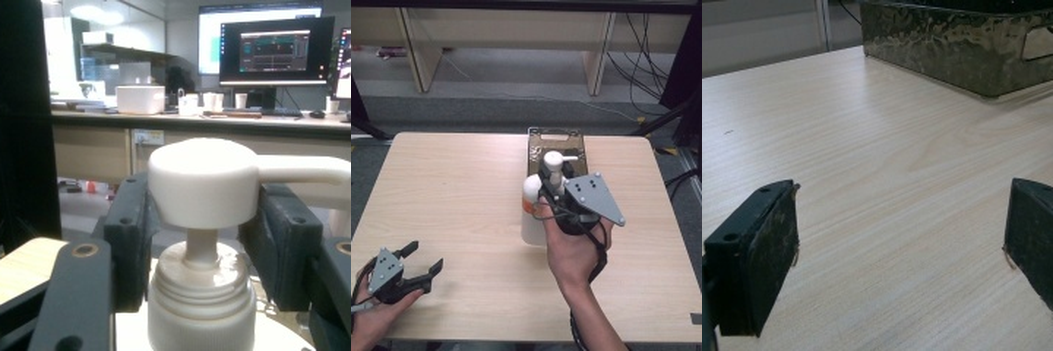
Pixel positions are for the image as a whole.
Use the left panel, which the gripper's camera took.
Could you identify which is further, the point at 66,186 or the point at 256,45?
the point at 66,186

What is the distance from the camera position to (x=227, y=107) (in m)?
2.047

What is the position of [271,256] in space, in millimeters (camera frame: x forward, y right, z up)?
(80, 24, -20)

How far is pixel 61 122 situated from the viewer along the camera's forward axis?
133.0 centimetres

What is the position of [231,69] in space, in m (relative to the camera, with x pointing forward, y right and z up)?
(1.869, 0.330, 0.622)

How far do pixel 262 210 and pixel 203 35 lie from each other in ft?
13.508

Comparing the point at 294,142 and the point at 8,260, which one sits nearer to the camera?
the point at 8,260

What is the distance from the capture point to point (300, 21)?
1692 mm

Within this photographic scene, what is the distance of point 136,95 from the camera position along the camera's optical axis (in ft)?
5.577

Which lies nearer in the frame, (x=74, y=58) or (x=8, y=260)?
(x=8, y=260)

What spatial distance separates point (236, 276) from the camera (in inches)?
3.31

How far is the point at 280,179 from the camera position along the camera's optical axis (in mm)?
86

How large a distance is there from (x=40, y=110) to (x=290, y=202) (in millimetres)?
1397

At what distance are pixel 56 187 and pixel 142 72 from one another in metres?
3.663

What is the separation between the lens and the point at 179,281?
0.270 feet

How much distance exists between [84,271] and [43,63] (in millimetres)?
1375

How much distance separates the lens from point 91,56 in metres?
4.829
